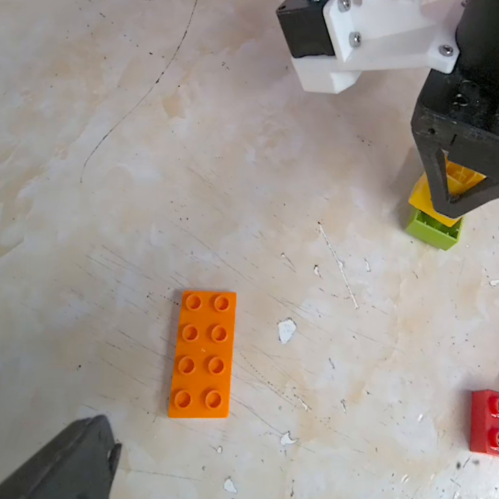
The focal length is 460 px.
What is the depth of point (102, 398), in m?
0.248
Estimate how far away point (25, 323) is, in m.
0.256
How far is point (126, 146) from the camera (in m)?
0.309
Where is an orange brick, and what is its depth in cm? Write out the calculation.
Location: (208, 313)
Edges: (175, 353), (232, 357)
Size in pixels = sqrt((232 - 175)^2 + (357 - 353)^2) = 57 px
Actual size ≈ 3.1 cm
Distance from the camera = focal length * actual size / size in pixels = 460 * 3.1 / 57 = 25.0 cm
